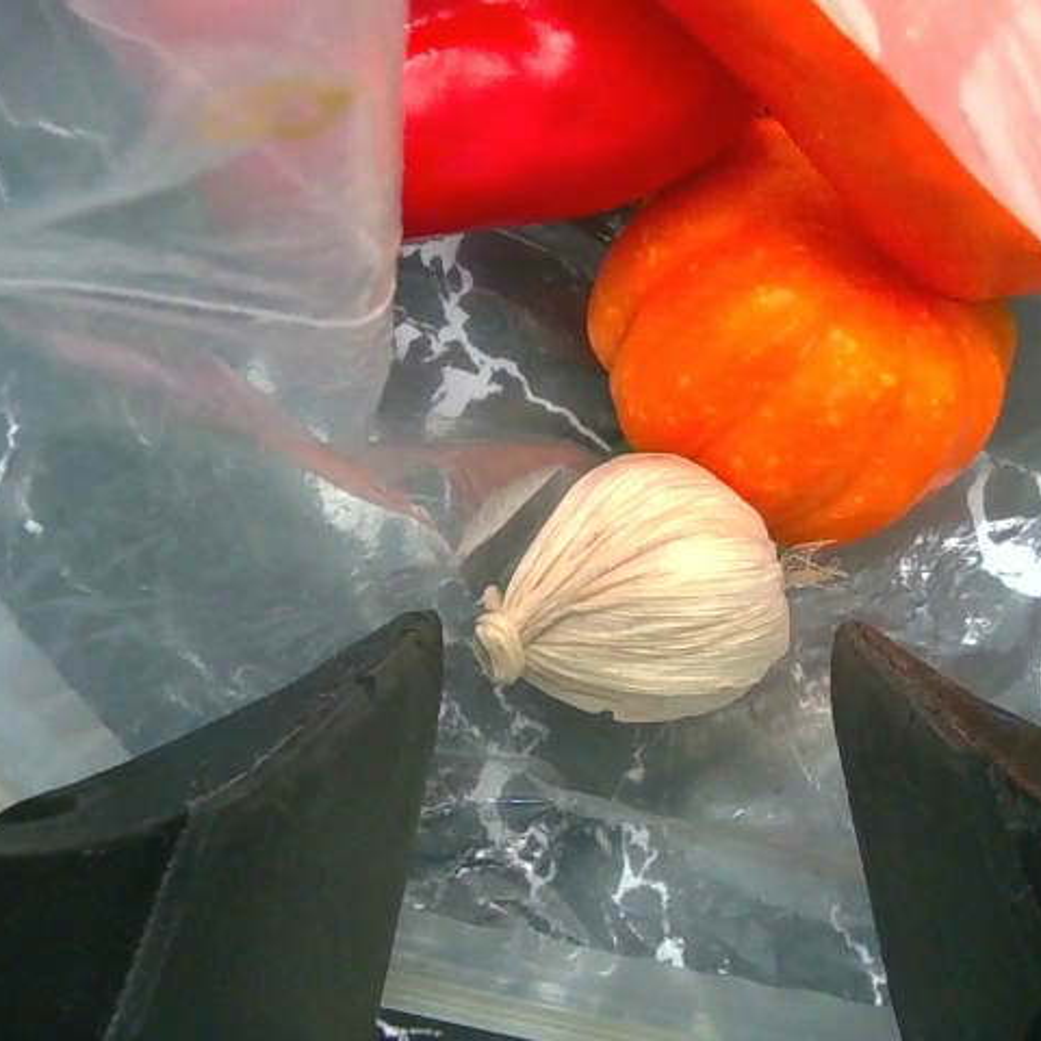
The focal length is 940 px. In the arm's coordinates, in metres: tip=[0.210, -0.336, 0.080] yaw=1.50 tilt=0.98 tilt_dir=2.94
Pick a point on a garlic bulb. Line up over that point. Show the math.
Garlic bulb: at (634, 619)
Spot straight below the gripper: (631, 641)
Gap right in the picture: about -0.003 m
Gap up in the picture: about 0.003 m
Picture right, in the arm's axes = (cos(yaw), sin(yaw)) = (cos(1.50), sin(1.50)) = (0.071, 0.997)
Picture up, in the arm's axes = (-sin(yaw), cos(yaw)) = (-0.997, 0.071)
Move = gap right * picture right + gap up * picture up = -0.003 * (0.071, 0.997) + 0.003 * (-0.997, 0.071) = (-0.003, -0.003) m
Target = tip + move = (0.210, -0.336) + (-0.003, -0.003) = (0.207, -0.339) m
Length of the move = sqrt((-0.003)^2 + (-0.003)^2) = 0.004 m
Already lined up (within 0.02 m)? 0.004 < 0.02, so yes
